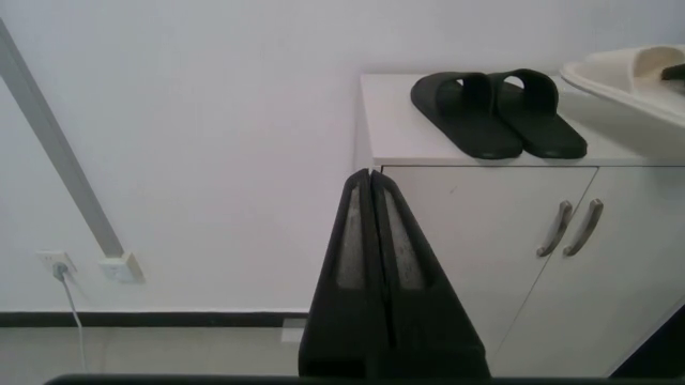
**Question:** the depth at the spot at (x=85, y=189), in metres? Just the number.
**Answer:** 0.617

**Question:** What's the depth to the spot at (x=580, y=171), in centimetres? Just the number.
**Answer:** 33.7

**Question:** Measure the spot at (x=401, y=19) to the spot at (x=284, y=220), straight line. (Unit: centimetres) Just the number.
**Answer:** 40.9

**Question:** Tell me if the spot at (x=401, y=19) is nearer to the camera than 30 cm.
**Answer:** Nope.

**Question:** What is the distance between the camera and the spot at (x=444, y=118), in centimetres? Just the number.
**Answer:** 35.8

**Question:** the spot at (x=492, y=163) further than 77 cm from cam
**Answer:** Nope.

